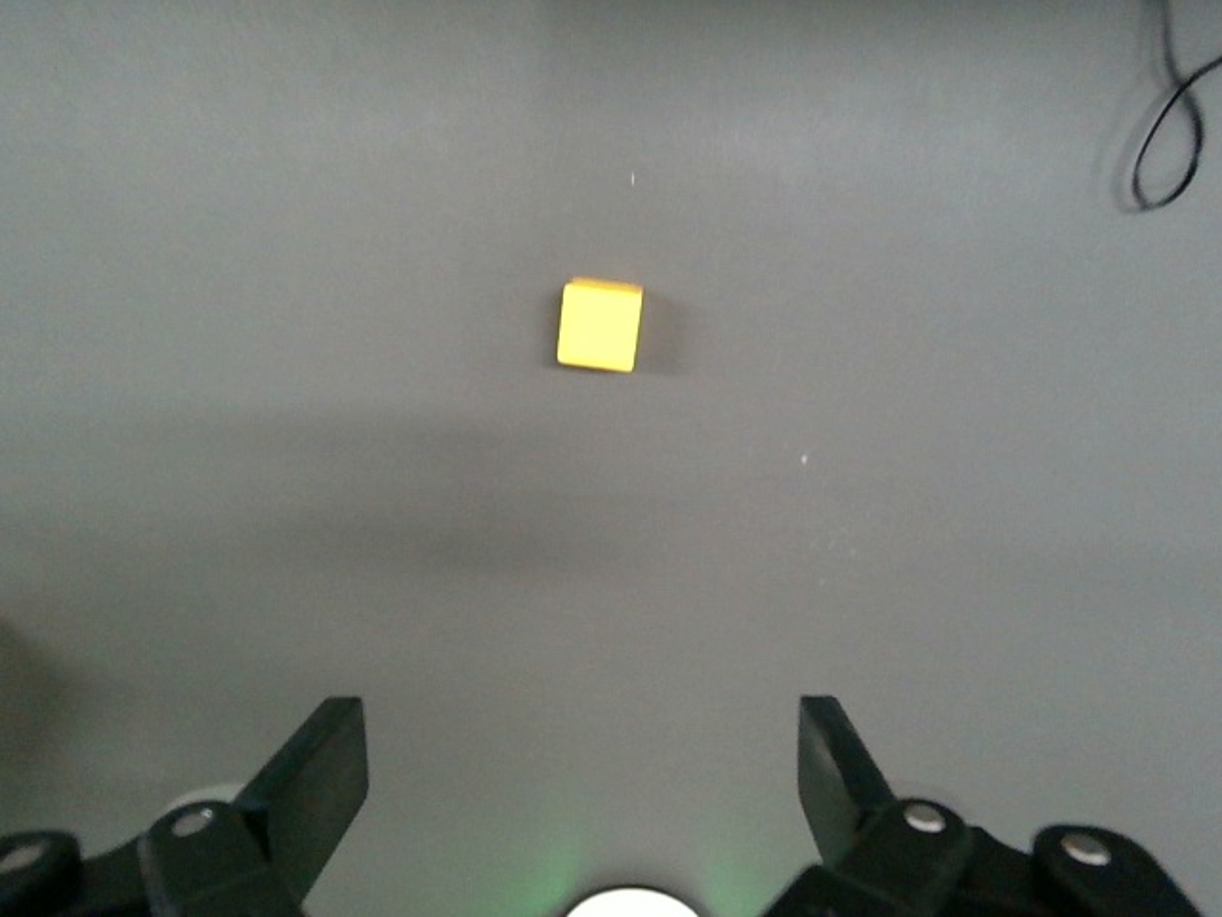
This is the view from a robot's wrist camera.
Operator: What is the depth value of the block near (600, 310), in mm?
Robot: 474
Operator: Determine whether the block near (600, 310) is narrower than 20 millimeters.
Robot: No.
